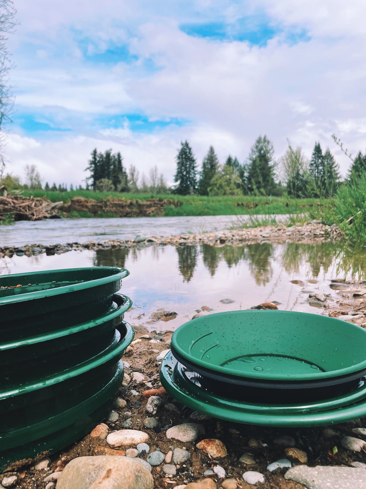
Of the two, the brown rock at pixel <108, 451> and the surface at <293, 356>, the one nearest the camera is the brown rock at pixel <108, 451>.
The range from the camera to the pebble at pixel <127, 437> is 53.7 centimetres.
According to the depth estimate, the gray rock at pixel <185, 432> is 54.1 centimetres from the camera.
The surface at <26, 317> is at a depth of 48.3 centimetres.
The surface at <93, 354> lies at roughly 53.8 centimetres from the camera.
